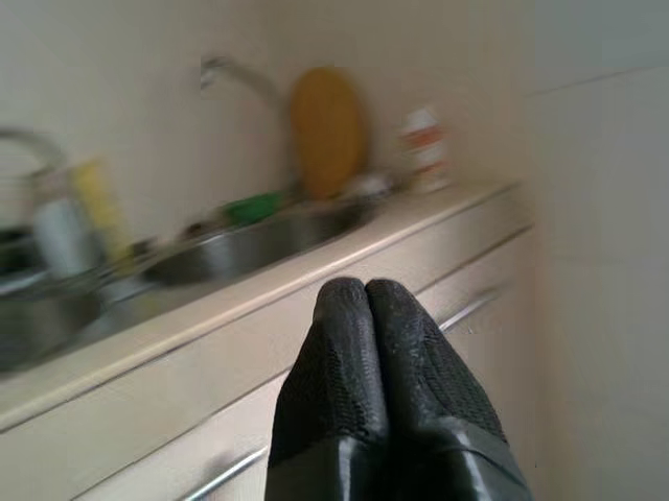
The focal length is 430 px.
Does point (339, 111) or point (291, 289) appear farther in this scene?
point (339, 111)

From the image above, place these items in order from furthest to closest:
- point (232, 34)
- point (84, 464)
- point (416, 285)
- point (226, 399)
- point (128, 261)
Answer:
point (232, 34)
point (128, 261)
point (416, 285)
point (226, 399)
point (84, 464)

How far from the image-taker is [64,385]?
0.284 meters

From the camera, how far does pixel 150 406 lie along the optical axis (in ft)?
0.964

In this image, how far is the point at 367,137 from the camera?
2.814ft

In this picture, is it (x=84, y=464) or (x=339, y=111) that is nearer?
(x=84, y=464)

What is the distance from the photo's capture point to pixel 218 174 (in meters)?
0.916

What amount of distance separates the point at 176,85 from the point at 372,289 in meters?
0.901

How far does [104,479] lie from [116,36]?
0.806 meters

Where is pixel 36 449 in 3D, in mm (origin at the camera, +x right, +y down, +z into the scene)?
(-180, 120, 255)

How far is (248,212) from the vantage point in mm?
845

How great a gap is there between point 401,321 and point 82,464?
0.291 metres

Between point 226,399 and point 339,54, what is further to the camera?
point 339,54

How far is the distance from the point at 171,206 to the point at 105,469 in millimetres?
656

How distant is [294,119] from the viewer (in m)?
0.961

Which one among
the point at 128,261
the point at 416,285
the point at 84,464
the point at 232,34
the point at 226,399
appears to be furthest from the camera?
the point at 232,34

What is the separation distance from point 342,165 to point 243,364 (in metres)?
0.615

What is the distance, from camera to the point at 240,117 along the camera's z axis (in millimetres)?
936

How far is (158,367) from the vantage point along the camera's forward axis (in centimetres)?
29.7

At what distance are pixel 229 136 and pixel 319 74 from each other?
23.3 centimetres

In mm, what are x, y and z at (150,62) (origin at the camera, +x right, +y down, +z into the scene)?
(-365, -367, 828)

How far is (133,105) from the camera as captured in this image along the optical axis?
817mm

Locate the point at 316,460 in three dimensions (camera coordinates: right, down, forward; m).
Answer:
(-0.003, 0.030, 0.060)
